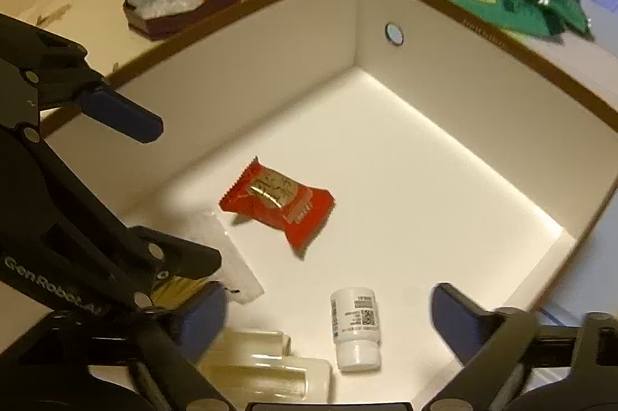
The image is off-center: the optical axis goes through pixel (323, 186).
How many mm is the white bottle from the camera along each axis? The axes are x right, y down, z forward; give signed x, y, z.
[18, 77, 228]
